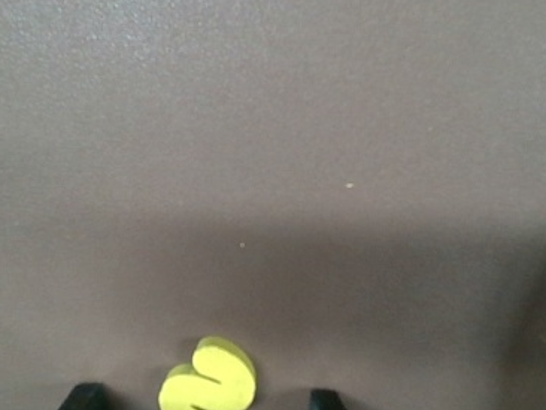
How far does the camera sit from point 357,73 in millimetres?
142

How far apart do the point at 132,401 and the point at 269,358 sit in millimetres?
39

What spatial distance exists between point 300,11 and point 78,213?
0.075 metres

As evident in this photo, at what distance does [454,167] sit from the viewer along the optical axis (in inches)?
5.68

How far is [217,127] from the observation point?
0.143 m

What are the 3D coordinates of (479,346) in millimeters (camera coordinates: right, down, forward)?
(53, 36, 149)

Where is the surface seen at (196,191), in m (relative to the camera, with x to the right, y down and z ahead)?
(-0.019, -0.003, 0.145)

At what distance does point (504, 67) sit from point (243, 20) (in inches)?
2.53

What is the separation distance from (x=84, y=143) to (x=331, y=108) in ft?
0.205

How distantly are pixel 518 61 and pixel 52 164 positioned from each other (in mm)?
118

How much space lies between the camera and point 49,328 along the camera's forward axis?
0.490 ft

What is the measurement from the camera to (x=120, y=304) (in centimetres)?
14.9

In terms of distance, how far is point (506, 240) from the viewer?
0.146 metres

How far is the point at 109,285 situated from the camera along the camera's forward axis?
148 millimetres

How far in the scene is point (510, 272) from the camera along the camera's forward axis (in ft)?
0.482

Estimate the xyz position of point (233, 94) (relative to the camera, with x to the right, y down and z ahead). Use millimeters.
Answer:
(-10, -27, 142)

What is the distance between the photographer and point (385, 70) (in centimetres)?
14.2

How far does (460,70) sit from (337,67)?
30mm
